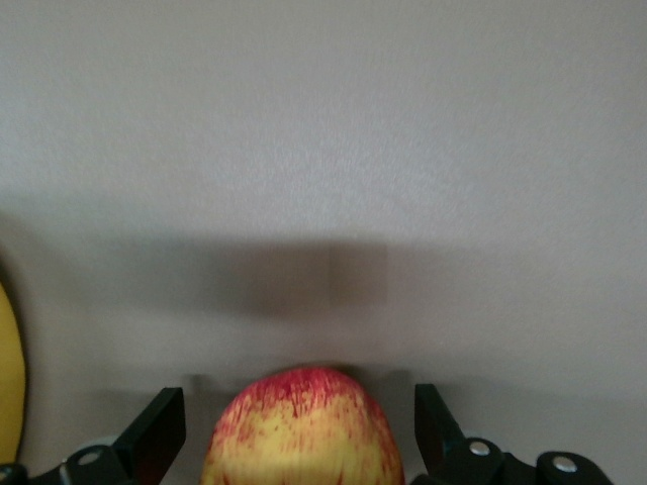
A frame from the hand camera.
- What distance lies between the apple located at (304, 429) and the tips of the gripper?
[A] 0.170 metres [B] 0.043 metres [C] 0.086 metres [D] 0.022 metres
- [B]
